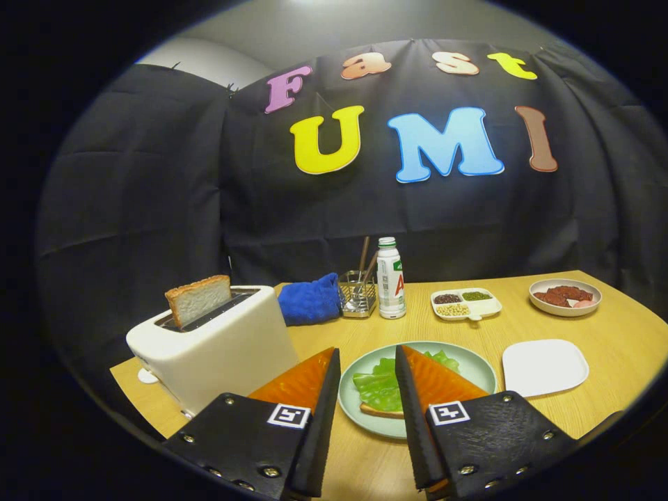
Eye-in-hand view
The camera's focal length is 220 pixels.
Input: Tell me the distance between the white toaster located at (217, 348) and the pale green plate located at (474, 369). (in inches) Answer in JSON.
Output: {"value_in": 12.5}
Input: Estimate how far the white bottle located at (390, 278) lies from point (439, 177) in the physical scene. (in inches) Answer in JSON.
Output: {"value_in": 16.3}
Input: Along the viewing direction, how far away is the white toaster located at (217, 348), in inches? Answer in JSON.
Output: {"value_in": 6.9}
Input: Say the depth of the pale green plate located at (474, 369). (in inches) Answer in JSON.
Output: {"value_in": 8.7}
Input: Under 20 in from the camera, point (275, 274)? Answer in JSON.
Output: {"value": false}
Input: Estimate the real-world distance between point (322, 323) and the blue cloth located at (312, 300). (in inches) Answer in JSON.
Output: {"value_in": 2.7}
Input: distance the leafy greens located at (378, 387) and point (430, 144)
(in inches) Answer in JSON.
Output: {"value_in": 29.0}
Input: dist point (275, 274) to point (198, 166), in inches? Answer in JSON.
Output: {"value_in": 26.5}
